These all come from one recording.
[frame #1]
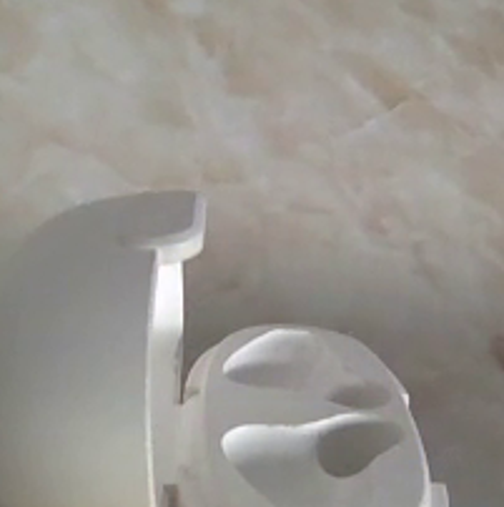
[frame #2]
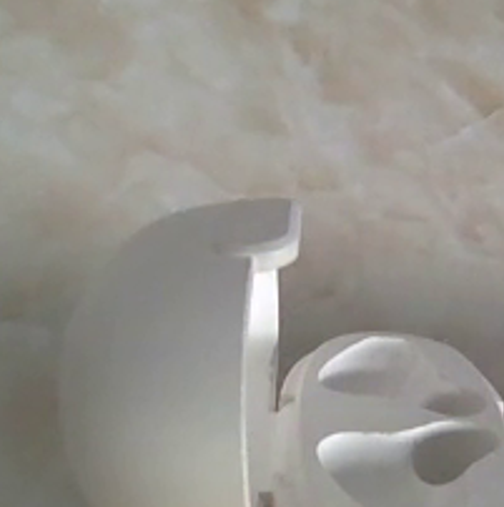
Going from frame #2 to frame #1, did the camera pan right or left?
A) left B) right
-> B
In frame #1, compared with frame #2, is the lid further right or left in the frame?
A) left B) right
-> A
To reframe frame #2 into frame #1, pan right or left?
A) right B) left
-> A
